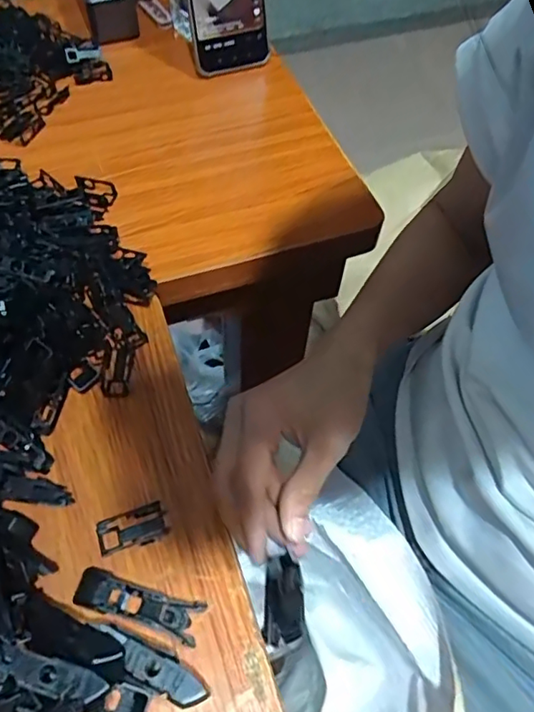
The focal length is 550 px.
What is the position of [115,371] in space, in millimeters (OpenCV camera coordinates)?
(-104, 10, 375)

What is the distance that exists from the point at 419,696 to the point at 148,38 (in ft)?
2.15

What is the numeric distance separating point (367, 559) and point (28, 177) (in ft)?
1.33

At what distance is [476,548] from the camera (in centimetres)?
34.8

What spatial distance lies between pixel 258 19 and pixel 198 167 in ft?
0.59

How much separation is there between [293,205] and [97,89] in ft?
0.84

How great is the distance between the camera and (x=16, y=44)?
53.2 cm

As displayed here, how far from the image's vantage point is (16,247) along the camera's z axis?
378mm

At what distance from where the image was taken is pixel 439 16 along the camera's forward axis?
1.79 meters

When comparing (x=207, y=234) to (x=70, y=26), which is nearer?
(x=207, y=234)

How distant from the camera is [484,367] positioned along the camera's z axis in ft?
1.11

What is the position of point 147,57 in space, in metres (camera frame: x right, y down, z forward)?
(-0.131, -0.327, 0.583)

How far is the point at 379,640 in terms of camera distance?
0.41 m

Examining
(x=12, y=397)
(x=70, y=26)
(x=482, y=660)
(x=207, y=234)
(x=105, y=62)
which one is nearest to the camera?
(x=12, y=397)

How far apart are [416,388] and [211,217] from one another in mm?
212

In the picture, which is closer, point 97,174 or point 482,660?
point 482,660

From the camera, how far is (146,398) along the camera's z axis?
366 mm

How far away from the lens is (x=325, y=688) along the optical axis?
1.386ft

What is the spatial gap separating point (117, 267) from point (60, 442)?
131mm

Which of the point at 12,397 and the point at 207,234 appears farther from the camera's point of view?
the point at 207,234

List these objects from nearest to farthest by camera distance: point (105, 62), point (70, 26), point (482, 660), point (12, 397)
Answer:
point (12, 397)
point (482, 660)
point (105, 62)
point (70, 26)

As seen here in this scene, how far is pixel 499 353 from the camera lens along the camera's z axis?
0.34 metres

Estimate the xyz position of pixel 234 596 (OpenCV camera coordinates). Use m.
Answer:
(-0.018, 0.131, 0.308)
